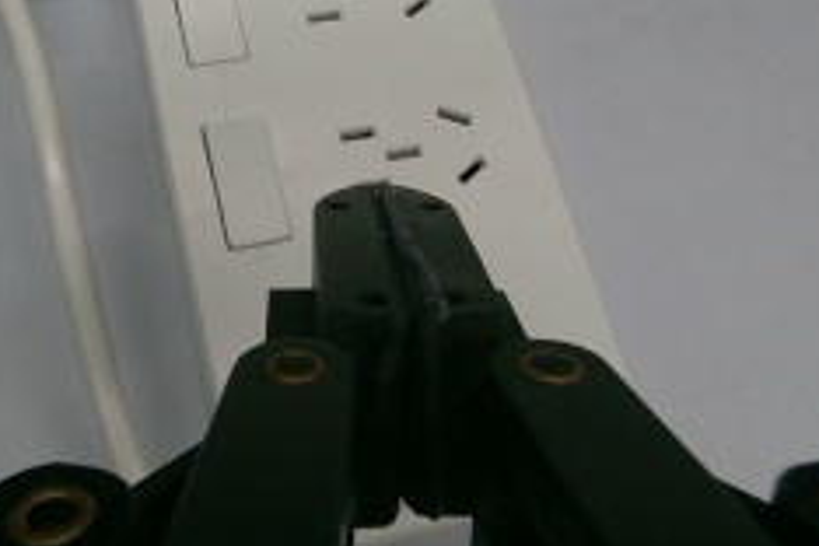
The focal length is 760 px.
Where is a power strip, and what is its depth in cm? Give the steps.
Location: (355, 71)
Endpoints: (158, 135), (512, 64)
Span in the image = √((512 − 158)² + (135 − 64)²) = 361 px
Actual span ≈ 8.4 cm
Distance = focal length × actual span ÷ span in the image = 760 × 8.4 ÷ 361 = 17.7 cm
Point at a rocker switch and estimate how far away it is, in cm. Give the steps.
Location: (246, 183)
Endpoints: (233, 121), (261, 248)
Span in the image = √((261 − 233)² + (248 − 121)²) = 130 px
Actual span ≈ 2.9 cm
Distance = focal length × actual span ÷ span in the image = 760 × 2.9 ÷ 130 = 17.0 cm
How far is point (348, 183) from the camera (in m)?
0.165
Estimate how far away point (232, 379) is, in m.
0.071
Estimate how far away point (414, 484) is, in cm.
8.3
